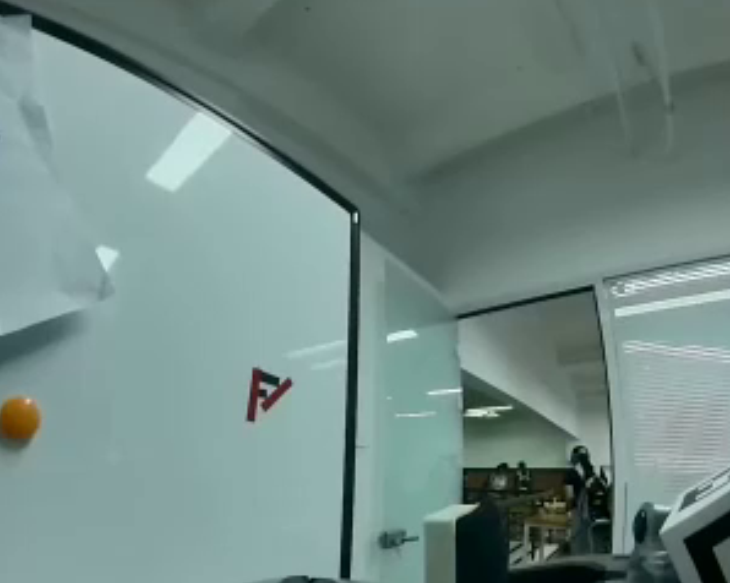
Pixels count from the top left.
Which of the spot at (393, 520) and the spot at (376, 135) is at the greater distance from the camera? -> The farther one is the spot at (376, 135).
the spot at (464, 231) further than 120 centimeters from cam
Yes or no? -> yes
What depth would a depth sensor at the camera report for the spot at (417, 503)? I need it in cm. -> It's 171 centimeters away.
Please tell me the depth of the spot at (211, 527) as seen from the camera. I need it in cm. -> Approximately 27 centimeters.
